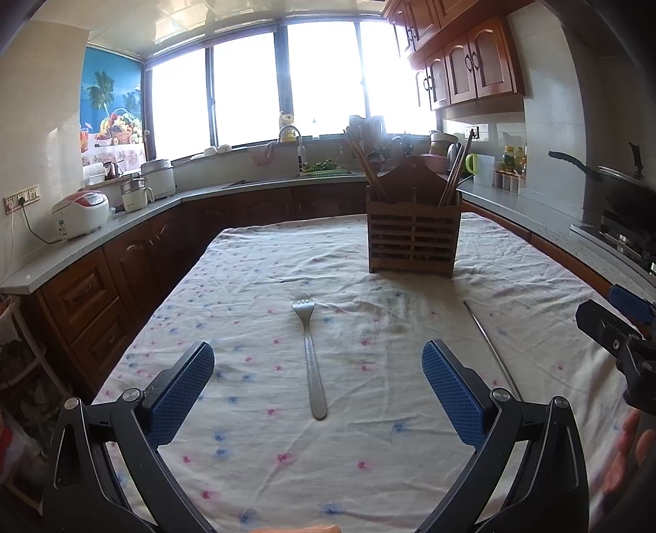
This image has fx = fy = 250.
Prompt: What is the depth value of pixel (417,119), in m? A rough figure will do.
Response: 1.76

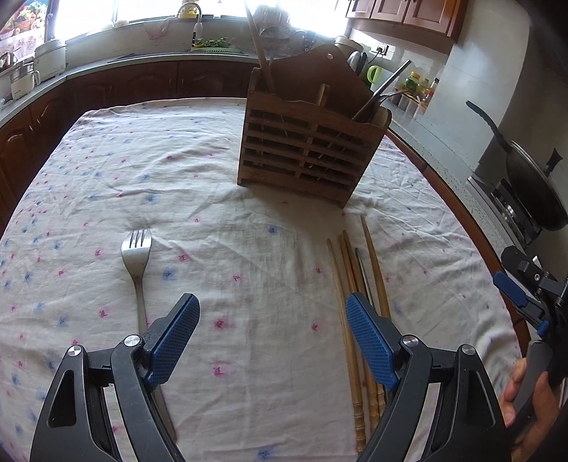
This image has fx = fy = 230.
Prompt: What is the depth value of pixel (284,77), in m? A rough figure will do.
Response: 0.22

